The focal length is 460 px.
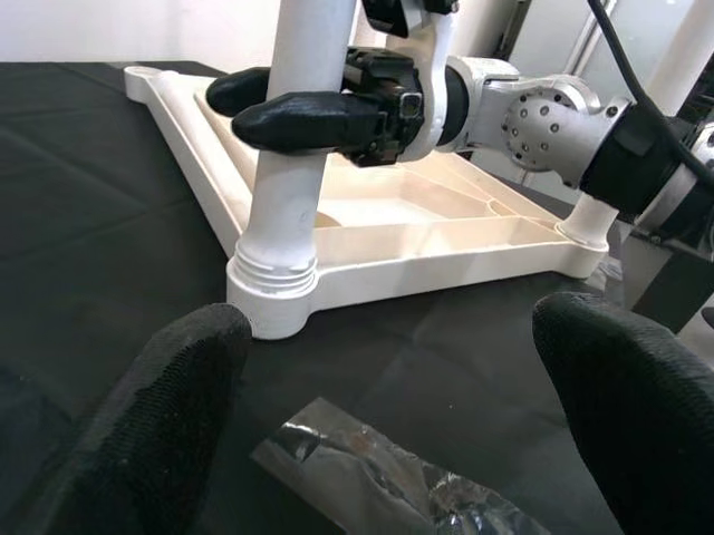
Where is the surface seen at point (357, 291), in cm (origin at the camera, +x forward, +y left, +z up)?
(32.1, 0.2, -1.6)

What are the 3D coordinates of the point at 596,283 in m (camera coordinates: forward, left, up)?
(0.481, -0.251, -0.016)

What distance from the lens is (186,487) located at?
7.0cm

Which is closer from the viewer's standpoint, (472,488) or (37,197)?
(472,488)

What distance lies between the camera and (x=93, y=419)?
6.1 cm

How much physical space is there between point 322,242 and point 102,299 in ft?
0.477

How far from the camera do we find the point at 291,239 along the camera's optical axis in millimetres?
260

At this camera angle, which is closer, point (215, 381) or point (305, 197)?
point (215, 381)

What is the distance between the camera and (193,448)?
7.2 cm

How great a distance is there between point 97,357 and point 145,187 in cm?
20.5

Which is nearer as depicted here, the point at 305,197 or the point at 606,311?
the point at 606,311

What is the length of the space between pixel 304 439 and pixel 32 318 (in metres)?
0.167

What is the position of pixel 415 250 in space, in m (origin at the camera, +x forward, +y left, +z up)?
(0.375, -0.046, 0.015)

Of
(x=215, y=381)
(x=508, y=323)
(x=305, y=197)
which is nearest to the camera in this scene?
(x=215, y=381)

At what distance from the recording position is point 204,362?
0.077 meters

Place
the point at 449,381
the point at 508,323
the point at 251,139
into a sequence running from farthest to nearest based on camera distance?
the point at 508,323 > the point at 449,381 > the point at 251,139

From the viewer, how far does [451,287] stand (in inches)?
16.02

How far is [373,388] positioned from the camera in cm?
27.8

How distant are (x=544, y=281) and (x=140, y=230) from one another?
0.380 metres

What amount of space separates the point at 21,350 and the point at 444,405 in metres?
0.237

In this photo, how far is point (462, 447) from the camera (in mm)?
258

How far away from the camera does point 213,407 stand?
0.080m
